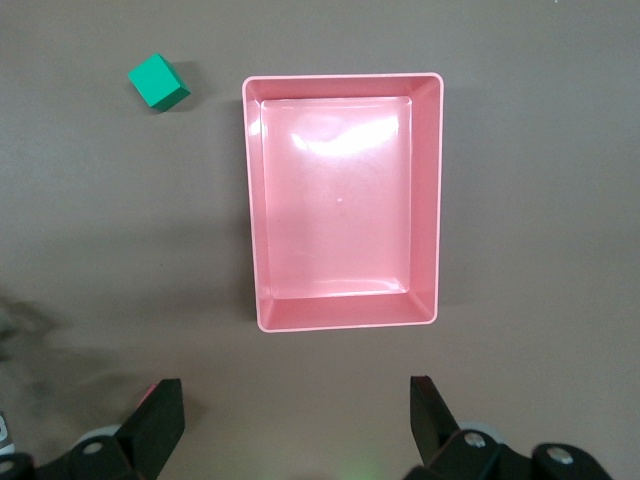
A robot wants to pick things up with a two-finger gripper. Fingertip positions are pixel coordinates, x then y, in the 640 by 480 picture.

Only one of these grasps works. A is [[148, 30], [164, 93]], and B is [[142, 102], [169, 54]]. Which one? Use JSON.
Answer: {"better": "B", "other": "finger_hits_object"}

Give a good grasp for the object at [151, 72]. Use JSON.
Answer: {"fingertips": [[141, 100], [184, 69]]}

